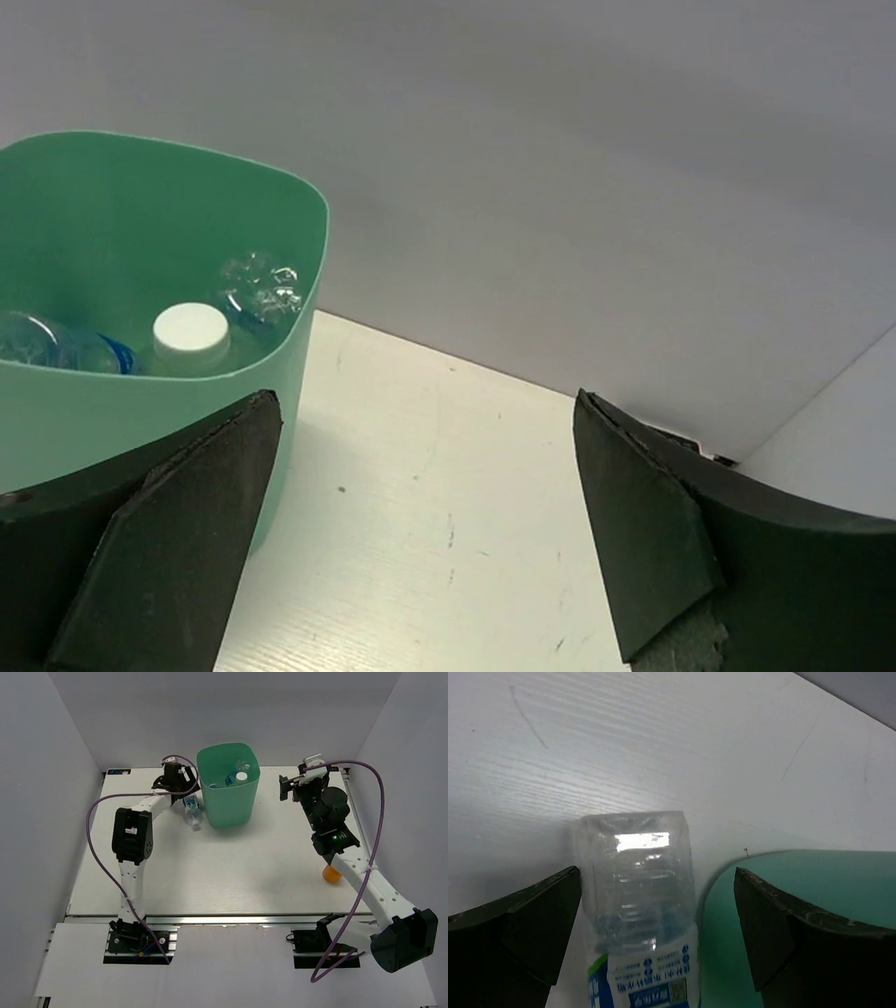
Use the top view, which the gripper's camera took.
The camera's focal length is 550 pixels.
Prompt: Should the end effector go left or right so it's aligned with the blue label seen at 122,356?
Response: left

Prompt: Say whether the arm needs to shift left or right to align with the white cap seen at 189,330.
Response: left

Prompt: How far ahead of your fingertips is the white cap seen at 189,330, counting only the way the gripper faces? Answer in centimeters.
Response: 11.7 cm

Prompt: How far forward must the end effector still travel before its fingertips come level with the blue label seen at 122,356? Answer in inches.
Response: 7.1 in

